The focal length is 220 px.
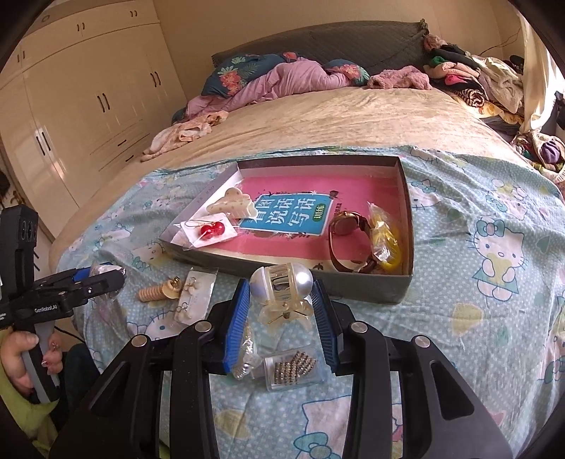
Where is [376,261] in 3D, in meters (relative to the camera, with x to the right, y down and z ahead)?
(0.088, 0.027, 0.186)

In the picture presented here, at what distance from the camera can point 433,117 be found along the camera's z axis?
0.517m

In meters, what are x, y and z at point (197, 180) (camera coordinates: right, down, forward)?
(-0.197, -0.122, 0.476)

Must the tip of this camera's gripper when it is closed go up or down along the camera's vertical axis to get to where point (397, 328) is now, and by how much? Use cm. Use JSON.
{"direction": "down", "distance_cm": 4.6}

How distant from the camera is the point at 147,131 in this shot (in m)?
1.959

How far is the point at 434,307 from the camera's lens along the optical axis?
147 millimetres

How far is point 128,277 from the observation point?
10.80 inches

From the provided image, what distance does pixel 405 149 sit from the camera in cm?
35.8

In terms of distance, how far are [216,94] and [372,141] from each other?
1203 mm

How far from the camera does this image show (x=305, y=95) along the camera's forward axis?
44.34 inches

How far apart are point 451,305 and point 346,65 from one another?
59.96 inches

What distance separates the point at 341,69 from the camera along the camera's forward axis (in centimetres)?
109.4

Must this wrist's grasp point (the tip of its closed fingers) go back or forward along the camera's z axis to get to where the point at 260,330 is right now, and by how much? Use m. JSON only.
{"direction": "forward", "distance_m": 0.057}

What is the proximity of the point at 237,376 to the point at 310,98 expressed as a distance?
1227 millimetres

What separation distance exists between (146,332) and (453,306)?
32.3cm

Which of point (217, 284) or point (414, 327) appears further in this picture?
point (217, 284)

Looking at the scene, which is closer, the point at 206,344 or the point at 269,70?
the point at 206,344

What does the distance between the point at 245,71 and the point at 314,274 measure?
1.484 m

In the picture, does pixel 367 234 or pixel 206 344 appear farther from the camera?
pixel 367 234

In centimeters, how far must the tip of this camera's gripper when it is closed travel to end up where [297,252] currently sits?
11.2

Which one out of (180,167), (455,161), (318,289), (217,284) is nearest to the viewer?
(318,289)

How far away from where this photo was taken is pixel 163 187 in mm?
516

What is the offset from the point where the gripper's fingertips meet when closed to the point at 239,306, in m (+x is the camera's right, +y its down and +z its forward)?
(-0.020, -0.003, -0.037)

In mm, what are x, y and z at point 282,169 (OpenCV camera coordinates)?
(3, -112, 379)

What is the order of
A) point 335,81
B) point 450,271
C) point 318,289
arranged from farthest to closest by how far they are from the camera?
point 335,81 > point 450,271 > point 318,289

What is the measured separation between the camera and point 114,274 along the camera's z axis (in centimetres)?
15.8

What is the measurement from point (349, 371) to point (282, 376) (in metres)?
0.101
